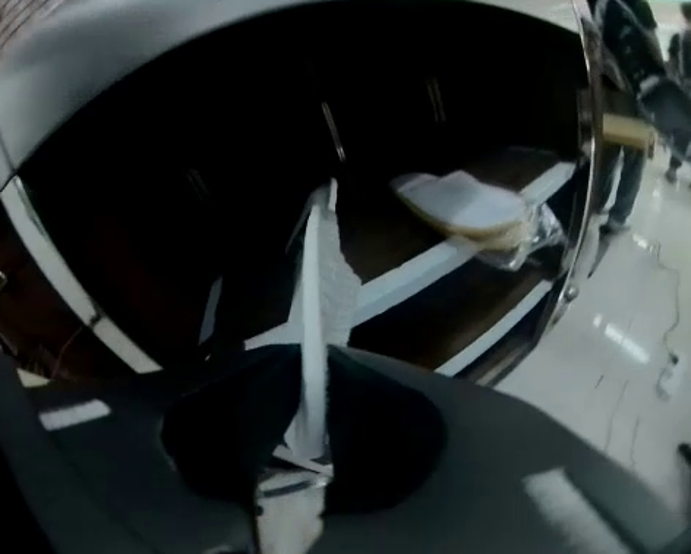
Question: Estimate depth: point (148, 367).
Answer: Approximately 0.14 metres

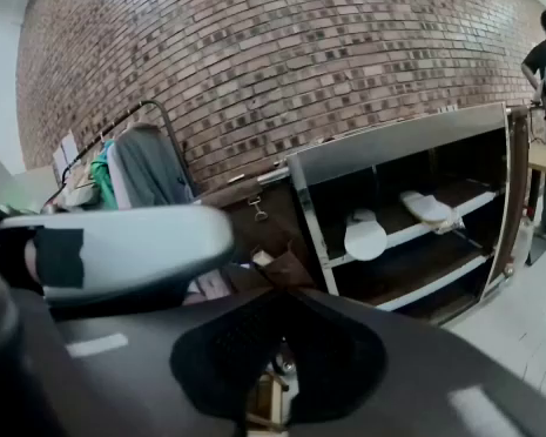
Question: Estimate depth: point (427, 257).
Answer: Approximately 0.62 metres

